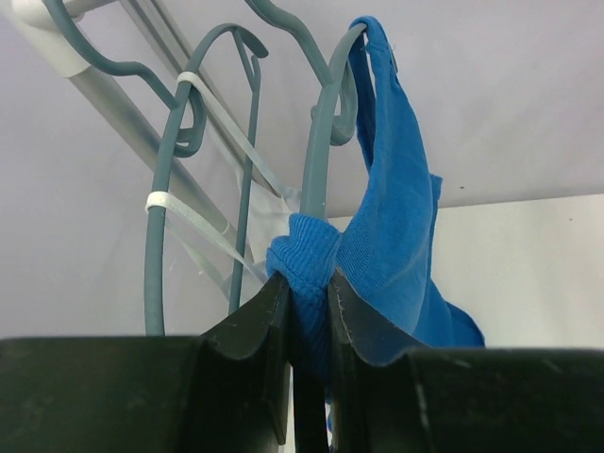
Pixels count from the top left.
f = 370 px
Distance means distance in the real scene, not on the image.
### What's the length of the vector from the spot at (x=405, y=41) to the spot at (x=46, y=243)?
0.435m

### Depth of the spot at (x=347, y=283) from the viewer?
0.121m

### How far is the spot at (x=68, y=113) from where the picture was taken?
0.325m

### does the spot at (x=46, y=243) sit closer to the lens than the spot at (x=405, y=41) does
yes

### The spot at (x=71, y=92) closer than 0.1m to the lens?
no

